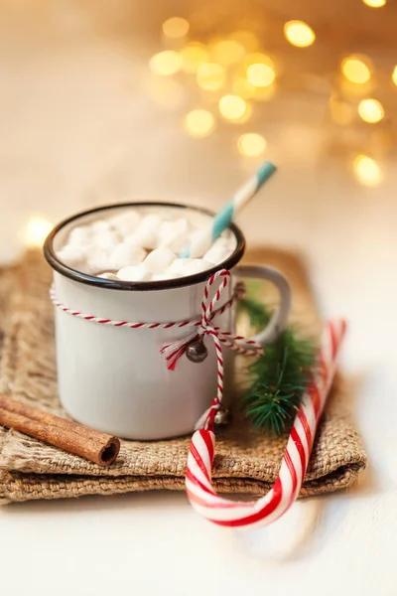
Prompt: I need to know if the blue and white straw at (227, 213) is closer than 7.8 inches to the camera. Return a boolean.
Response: False

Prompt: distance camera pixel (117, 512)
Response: 17.6 inches

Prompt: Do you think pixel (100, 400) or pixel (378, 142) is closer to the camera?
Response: Pixel (100, 400)

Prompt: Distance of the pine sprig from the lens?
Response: 19.5 inches

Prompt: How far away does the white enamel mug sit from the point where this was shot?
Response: 18.2 inches

